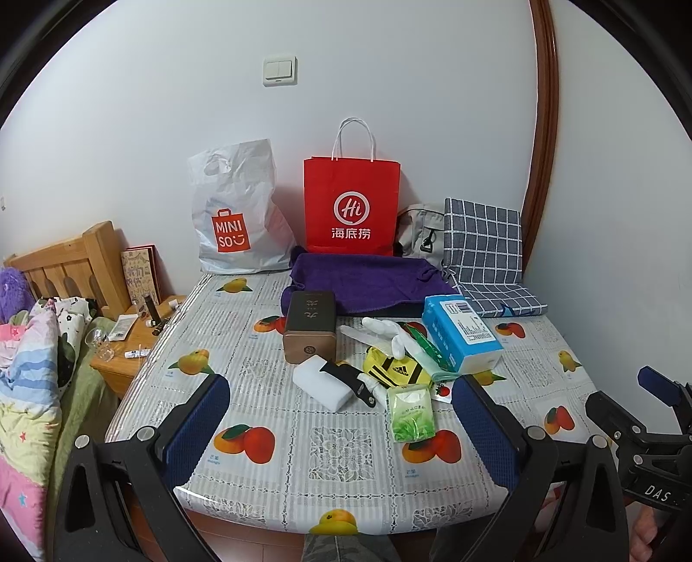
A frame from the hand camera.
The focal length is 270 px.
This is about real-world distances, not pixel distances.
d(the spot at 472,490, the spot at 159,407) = 0.45 m
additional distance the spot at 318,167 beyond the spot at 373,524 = 0.34 m
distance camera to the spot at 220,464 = 0.26 m
